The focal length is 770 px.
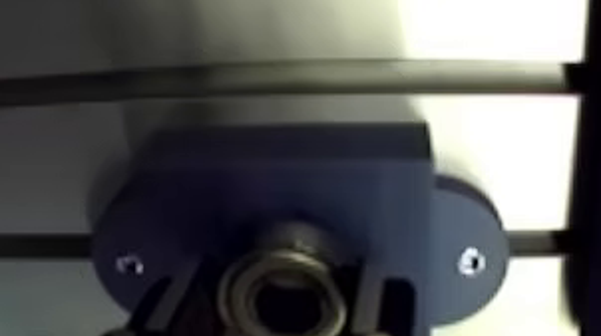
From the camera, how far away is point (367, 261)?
185 mm

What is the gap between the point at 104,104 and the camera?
20.6 cm

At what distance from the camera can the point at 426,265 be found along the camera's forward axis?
7.37 inches

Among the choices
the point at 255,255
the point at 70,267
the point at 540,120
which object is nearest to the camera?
the point at 255,255

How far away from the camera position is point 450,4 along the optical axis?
185 mm

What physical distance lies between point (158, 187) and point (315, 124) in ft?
0.147

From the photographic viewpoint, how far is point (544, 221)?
207 mm

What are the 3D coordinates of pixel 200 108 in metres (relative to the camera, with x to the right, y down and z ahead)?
(-0.027, -0.016, 0.203)

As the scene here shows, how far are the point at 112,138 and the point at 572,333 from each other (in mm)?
149

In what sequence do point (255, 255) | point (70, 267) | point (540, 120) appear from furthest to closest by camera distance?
1. point (70, 267)
2. point (540, 120)
3. point (255, 255)

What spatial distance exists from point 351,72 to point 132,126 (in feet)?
0.203

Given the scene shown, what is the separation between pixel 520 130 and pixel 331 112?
0.050 m

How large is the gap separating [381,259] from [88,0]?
0.335 feet

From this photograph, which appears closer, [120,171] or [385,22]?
[385,22]

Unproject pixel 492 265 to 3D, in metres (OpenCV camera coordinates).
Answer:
(0.052, 0.027, 0.202)

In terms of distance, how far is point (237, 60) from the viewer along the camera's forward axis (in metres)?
0.197

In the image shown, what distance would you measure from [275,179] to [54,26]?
0.248ft

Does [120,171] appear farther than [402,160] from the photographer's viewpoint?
Yes

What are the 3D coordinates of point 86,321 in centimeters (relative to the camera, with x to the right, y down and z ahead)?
(-7.0, 4.8, 23.8)

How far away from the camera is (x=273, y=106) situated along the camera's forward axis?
0.202 meters

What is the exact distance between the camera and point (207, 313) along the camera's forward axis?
17.1 cm

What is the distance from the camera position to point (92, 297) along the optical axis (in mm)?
234

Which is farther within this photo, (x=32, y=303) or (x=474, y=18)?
(x=32, y=303)
